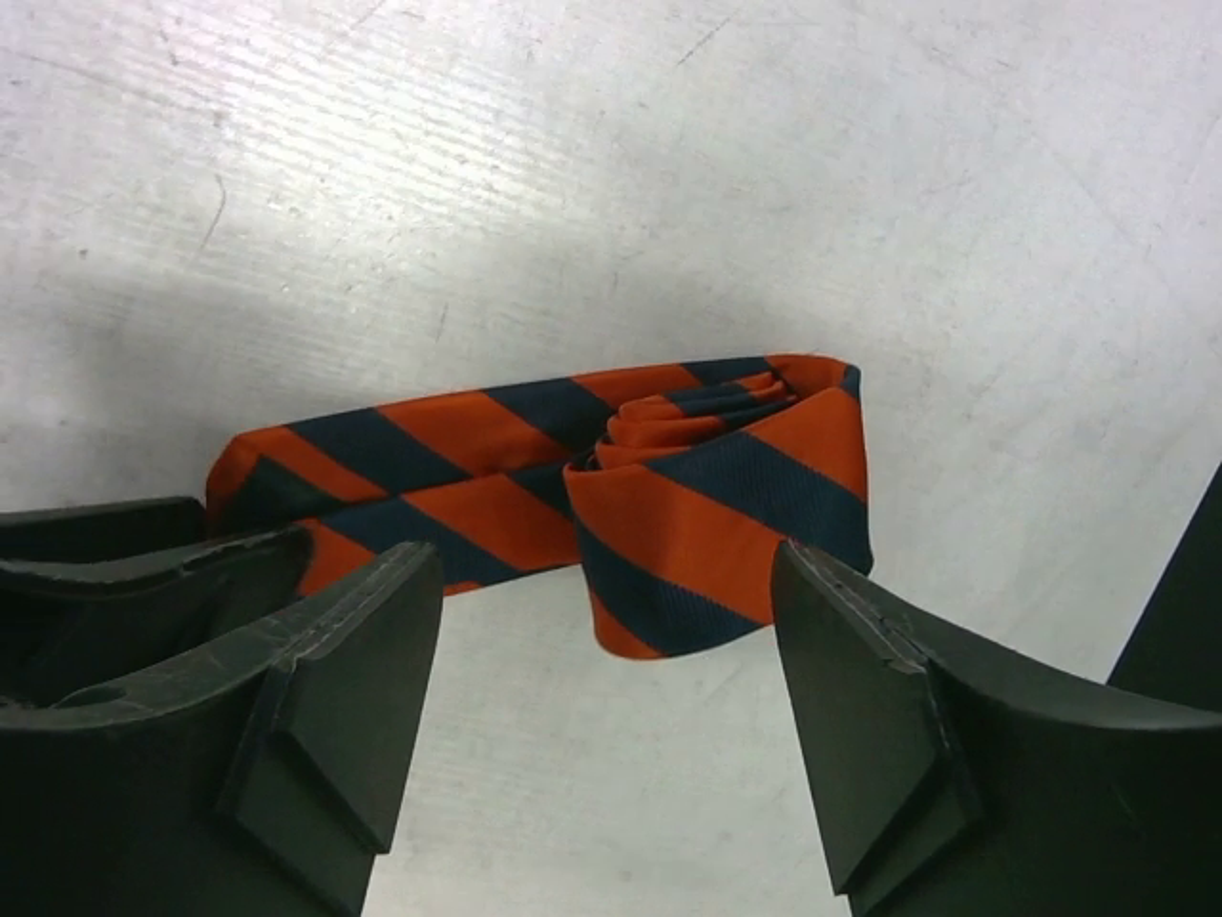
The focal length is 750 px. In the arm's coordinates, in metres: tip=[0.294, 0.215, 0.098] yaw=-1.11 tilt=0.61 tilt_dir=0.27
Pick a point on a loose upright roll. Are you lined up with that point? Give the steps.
Loose upright roll: pixel (718, 499)
Going straight down, the gripper lands at: (572, 483)
Gap right in the image: about 0.035 m
Gap up in the image: about -0.002 m
Image right, in the arm's axes = (cos(yaw), sin(yaw)) = (cos(-1.11), sin(-1.11)) = (0.445, -0.896)
Image up, in the arm's axes = (-sin(yaw), cos(yaw)) = (0.896, 0.445)
Move = gap right * image right + gap up * image up = 0.035 * (0.445, -0.896) + (-0.002) * (0.896, 0.445) = (0.014, -0.032) m
Goal = tip + move = (0.294, 0.215) + (0.014, -0.032) = (0.308, 0.183) m
Length of the move = sqrt(0.014^2 + (-0.032)^2) = 0.035 m
Lined up (within 0.02 m)? 0.035 >= 0.02, so no
